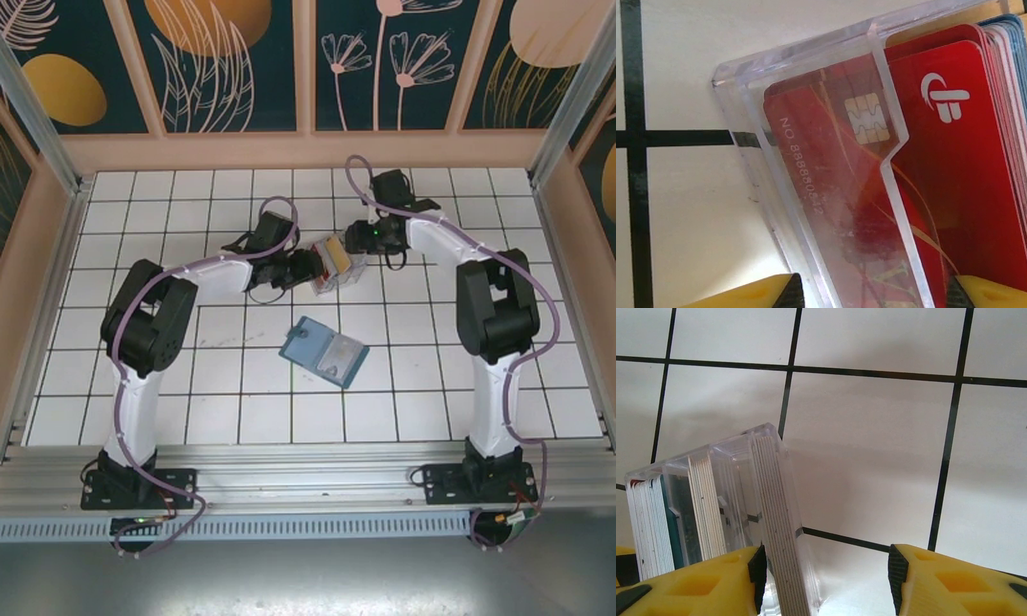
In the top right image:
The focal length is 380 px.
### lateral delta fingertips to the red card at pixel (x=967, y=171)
It's 18 millimeters to the right.

